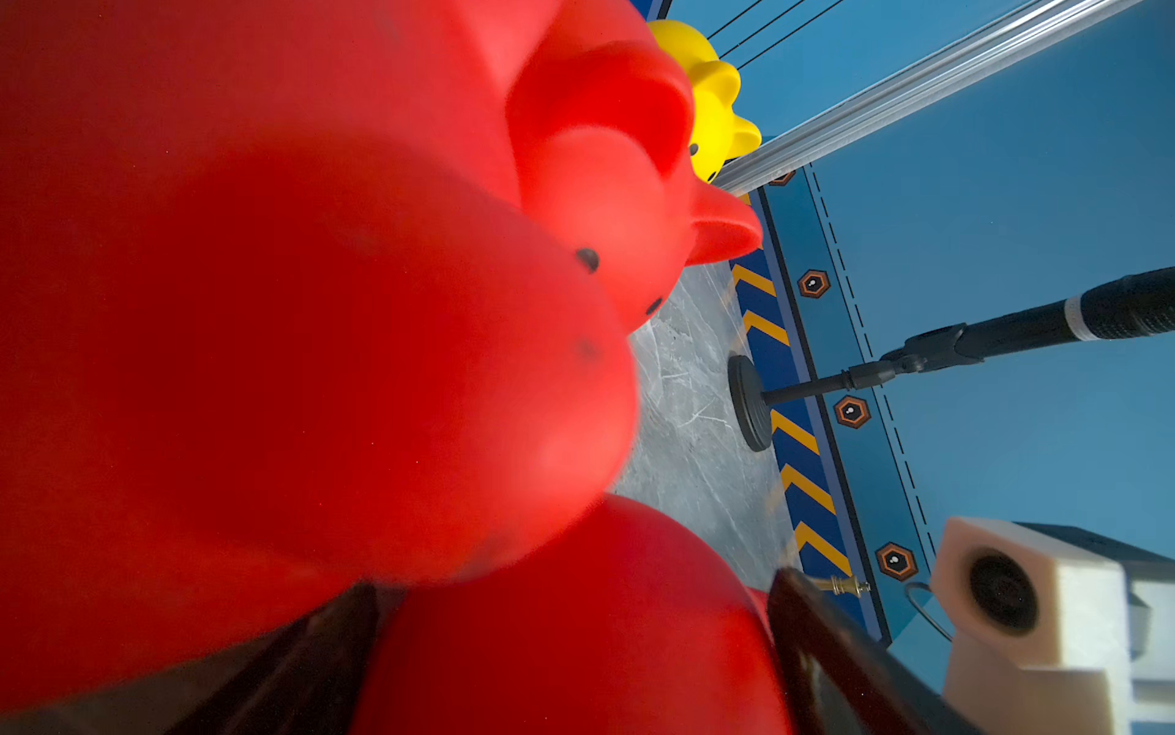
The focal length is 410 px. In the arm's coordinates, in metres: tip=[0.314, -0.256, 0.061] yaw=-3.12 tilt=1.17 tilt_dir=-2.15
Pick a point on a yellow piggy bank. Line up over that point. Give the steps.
Yellow piggy bank: pixel (728, 136)
Going straight down, the gripper lands at: (575, 594)
Offset right in the image ≈ 0.131 m
Offset up in the image ≈ 0.242 m
Image right, in the arm's axes = (cos(yaw), sin(yaw)) = (cos(-3.12), sin(-3.12)) = (-1.000, -0.022)
Image up, in the arm's axes = (-sin(yaw), cos(yaw)) = (0.022, -1.000)
Move = offset right × image right + offset up × image up = 0.131 × (-1.000, -0.022) + 0.242 × (0.022, -1.000) = (-0.126, -0.245) m
Goal = tip + move = (0.314, -0.256) + (-0.126, -0.245) = (0.188, -0.501) m
Length of the move = √((-0.126)² + (-0.245)²) = 0.276 m
Lined up before moving (within 0.02 m)? 0.276 ≥ 0.02, so no
